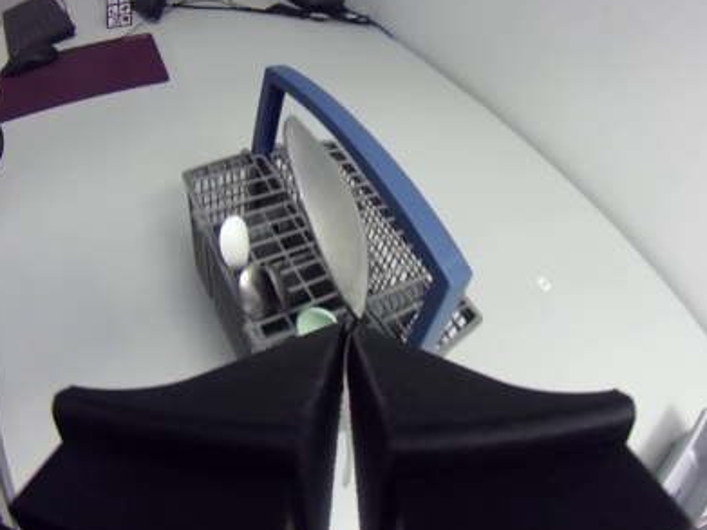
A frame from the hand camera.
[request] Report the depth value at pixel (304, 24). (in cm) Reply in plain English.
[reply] The estimated depth of pixel (304, 24) from the camera is 86.7 centimetres.
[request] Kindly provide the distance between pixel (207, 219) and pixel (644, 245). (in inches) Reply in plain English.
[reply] The real-world distance between pixel (207, 219) and pixel (644, 245) is approximately 27.3 inches.
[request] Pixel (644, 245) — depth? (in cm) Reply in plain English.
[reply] The camera is separated from pixel (644, 245) by 59.5 centimetres.
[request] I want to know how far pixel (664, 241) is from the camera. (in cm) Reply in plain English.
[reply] The estimated depth of pixel (664, 241) from the camera is 56.0 centimetres.
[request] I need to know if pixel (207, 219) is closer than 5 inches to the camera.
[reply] no
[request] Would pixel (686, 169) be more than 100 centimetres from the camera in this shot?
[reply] no
